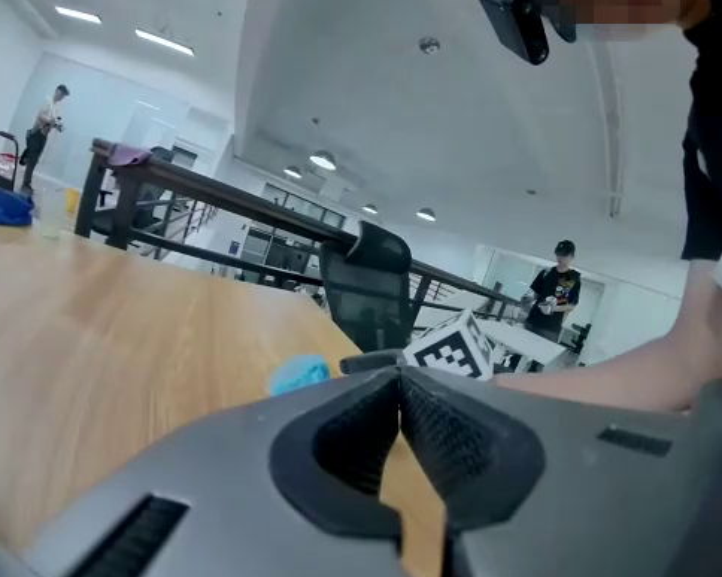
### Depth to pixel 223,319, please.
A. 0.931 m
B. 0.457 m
B. 0.457 m

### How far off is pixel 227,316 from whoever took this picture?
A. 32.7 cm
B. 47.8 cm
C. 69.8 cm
B. 47.8 cm

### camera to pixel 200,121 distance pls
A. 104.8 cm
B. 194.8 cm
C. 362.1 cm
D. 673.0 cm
C. 362.1 cm

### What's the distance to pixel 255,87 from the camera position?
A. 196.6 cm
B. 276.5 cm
A. 196.6 cm

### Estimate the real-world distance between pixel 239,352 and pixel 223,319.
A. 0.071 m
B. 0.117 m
B. 0.117 m

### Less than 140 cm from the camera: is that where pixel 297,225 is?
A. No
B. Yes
B. Yes

